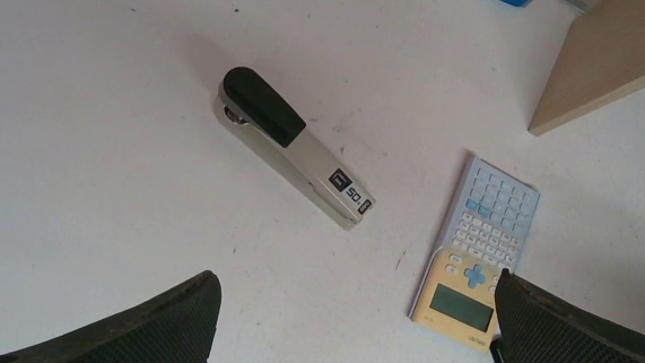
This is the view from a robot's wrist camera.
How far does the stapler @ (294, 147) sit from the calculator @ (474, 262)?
0.187 metres
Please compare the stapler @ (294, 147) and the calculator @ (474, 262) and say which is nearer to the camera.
The stapler, it seems.
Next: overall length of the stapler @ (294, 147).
Estimated 0.142 metres.
